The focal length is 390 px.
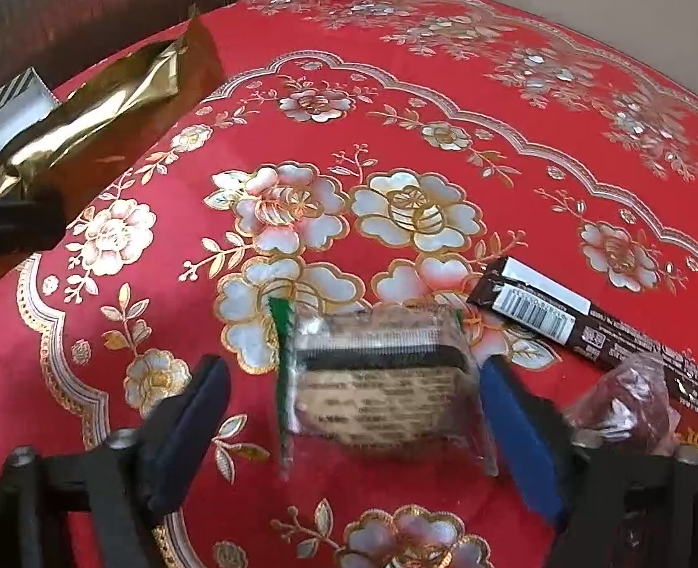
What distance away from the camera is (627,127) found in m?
0.229

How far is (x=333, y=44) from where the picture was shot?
293mm

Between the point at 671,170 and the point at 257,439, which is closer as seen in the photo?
the point at 257,439

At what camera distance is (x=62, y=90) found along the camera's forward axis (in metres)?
0.294

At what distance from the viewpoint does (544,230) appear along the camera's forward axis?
0.566 feet

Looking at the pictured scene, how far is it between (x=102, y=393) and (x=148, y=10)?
25.87 inches

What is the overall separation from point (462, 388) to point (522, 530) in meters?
0.057

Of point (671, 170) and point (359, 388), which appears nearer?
point (359, 388)

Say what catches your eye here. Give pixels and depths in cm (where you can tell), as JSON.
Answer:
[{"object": "clear plastic-wrapped brown block snack", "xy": [382, 390]}, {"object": "white barcode label", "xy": [534, 311], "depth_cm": 13.9}]

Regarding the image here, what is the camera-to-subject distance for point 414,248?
0.550 feet

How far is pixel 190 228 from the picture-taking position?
17.7 centimetres

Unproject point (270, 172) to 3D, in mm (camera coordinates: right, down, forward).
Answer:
(-42, -58, 197)

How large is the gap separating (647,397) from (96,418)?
185 mm

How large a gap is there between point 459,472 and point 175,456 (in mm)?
88

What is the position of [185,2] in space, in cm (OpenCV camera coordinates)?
(-29.5, -49.1, 51.6)

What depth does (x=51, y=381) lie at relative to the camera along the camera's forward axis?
0.432 feet

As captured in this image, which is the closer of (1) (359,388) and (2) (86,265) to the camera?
(1) (359,388)

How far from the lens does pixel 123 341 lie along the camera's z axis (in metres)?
0.144
